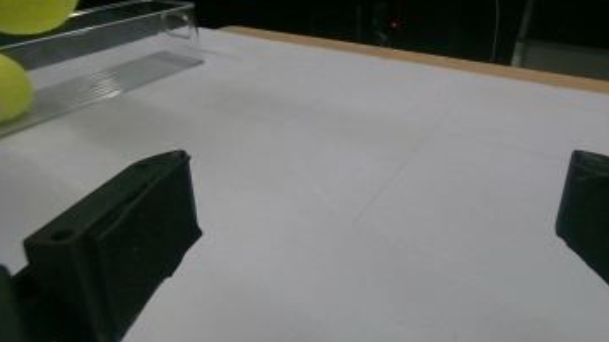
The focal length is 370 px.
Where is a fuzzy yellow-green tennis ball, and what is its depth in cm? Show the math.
Position in the image: (5, 81)
Endpoints: (7, 57), (7, 118)
Size in the image = 118 - 57 = 61 px
True size ≈ 5.3 cm
Distance from the camera = focal length * true size / size in the image = 370 * 5.3 / 61 = 32.1 cm
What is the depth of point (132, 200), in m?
0.07
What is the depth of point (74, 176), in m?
0.27
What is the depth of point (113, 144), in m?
0.31
